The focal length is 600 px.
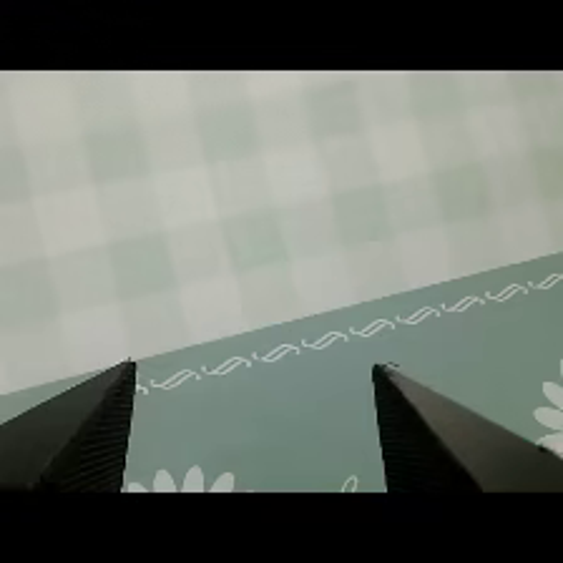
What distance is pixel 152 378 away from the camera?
1.294 feet

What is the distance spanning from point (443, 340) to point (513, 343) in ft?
0.18

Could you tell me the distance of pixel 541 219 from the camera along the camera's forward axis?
1.479 feet

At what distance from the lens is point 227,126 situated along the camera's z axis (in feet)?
1.37

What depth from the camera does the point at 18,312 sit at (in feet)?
1.27

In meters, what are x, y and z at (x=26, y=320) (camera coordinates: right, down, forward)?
(-0.151, 0.019, 0.386)

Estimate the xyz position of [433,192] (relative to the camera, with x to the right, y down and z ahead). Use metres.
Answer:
(0.124, -0.072, 0.438)

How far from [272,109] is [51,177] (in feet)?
0.52

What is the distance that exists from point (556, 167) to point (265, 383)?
27.4cm

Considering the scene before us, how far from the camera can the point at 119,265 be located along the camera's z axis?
15.69 inches

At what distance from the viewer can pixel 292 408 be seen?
40.7 centimetres

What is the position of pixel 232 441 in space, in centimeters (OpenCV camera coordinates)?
(-2.0, 9.9, 39.8)

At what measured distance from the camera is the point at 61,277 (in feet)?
1.29

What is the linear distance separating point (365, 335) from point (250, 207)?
0.393ft

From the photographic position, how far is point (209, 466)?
0.39 metres

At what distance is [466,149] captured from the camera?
44.5 centimetres

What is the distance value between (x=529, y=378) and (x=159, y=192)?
0.965 ft

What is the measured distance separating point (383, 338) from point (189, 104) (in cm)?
21.1
